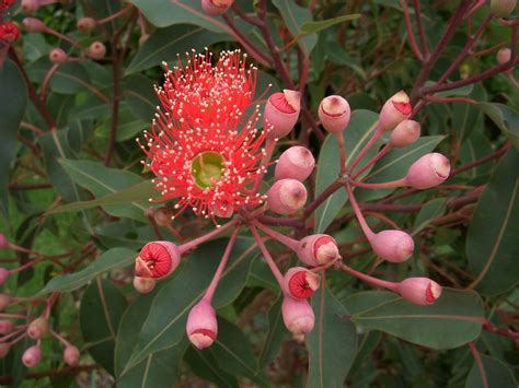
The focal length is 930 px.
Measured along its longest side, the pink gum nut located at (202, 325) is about 2 cm.
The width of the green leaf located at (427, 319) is 3 cm.
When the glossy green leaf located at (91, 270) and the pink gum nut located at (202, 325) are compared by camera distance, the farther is the glossy green leaf.
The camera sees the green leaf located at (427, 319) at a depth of 43 cm.
